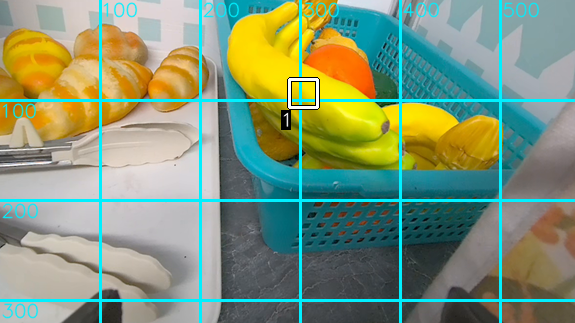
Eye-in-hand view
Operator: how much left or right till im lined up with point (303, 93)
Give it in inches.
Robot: right by 0.5
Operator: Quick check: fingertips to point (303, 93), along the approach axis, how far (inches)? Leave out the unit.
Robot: 3.9
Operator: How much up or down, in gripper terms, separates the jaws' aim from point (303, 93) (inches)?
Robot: up by 1.0
